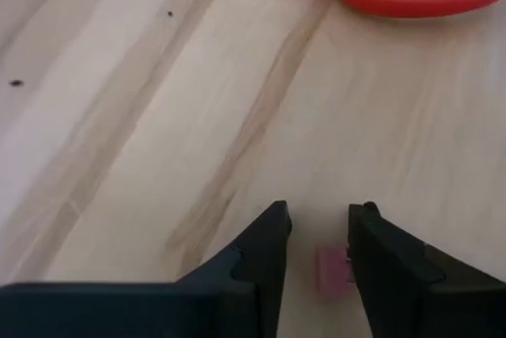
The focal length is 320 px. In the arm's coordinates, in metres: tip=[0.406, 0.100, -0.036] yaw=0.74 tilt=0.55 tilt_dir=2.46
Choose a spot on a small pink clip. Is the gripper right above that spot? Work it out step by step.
Small pink clip: at (331, 273)
Where the gripper would land: (314, 216)
Error right in the picture ≈ 0.004 m
Error up in the picture ≈ -0.015 m
Picture right, in the arm's axes = (cos(yaw), sin(yaw)) = (cos(0.74), sin(0.74)) = (0.738, 0.674)
Picture up, in the arm's axes = (-sin(yaw), cos(yaw)) = (-0.674, 0.738)
Move = error right × picture right + error up × picture up = 0.004 × (0.738, 0.674) + (-0.015) × (-0.674, 0.738) = (0.013, -0.008) m
Goal = tip + move = (0.406, 0.100) + (0.013, -0.008) = (0.419, 0.092) m
Length of the move = √(0.013² + (-0.008)²) = 0.015 m
Lined up (within 0.02 m)? 0.015 < 0.02, so yes
